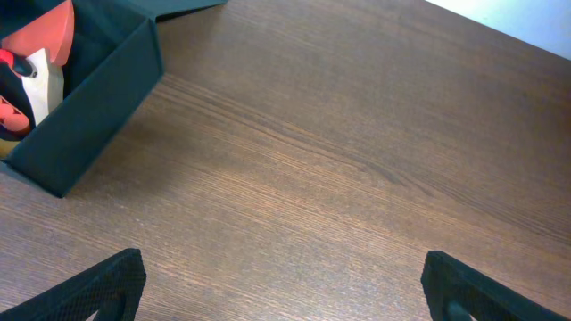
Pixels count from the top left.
Your fingertips get to the box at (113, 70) if you move the hand 159 millimetres to the left, 35 millimetres up and 204 millimetres forward.
